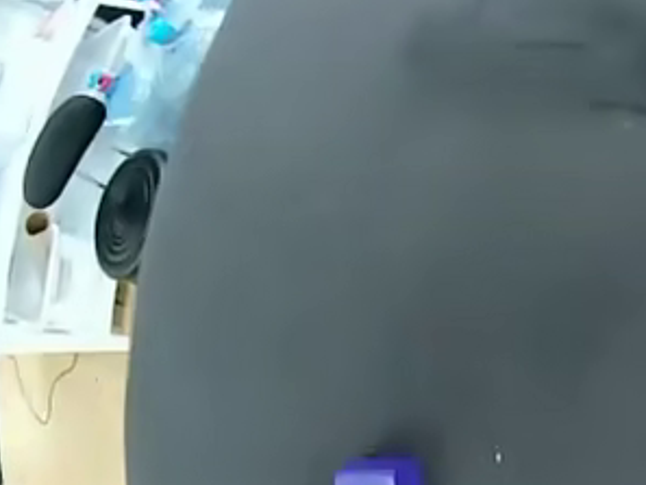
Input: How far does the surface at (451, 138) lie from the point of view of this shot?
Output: 22.0 cm
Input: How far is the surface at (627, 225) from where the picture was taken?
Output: 16.6 cm
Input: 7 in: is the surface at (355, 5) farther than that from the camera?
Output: yes
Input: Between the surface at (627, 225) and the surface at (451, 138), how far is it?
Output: 9.5 cm
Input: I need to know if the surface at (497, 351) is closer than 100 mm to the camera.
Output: no
